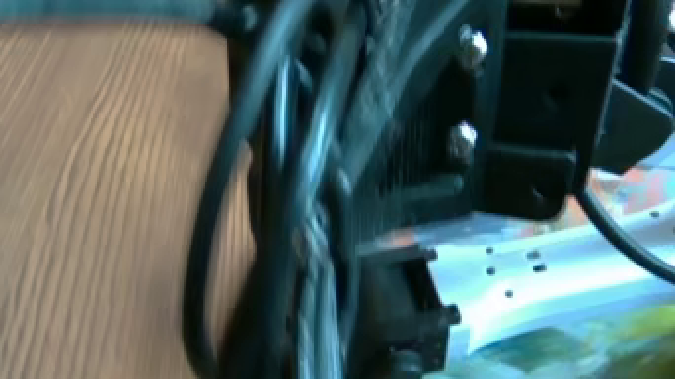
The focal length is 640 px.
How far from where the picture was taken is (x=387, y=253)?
440mm

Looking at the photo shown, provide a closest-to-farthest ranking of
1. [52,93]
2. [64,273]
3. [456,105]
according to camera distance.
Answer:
[456,105] → [64,273] → [52,93]

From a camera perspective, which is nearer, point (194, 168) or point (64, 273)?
point (64, 273)

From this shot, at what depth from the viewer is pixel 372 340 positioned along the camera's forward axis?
1.334 ft

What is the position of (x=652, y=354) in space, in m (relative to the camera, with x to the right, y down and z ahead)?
(0.671, 0.357, 1.456)

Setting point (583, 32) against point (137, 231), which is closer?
point (583, 32)

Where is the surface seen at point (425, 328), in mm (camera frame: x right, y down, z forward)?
(53, 87, 405)

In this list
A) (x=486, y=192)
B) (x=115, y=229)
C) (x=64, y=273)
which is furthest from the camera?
(x=115, y=229)

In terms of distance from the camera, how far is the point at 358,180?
0.115m

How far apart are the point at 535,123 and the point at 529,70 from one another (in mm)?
14

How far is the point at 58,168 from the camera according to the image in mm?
506

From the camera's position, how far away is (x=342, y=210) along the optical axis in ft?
0.362

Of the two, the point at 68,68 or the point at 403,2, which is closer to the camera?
the point at 403,2

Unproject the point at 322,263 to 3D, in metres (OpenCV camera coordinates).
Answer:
(-0.003, 0.012, 0.108)

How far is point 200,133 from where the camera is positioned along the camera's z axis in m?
0.670

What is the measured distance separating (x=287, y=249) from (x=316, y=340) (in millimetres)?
17

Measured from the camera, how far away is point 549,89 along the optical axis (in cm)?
16.7

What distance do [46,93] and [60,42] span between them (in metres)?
0.083

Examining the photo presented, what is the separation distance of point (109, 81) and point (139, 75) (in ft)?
0.145

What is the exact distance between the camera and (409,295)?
422 millimetres

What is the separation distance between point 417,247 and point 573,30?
11.27 inches

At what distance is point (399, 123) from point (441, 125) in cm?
2.3

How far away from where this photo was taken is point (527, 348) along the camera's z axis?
145.0cm
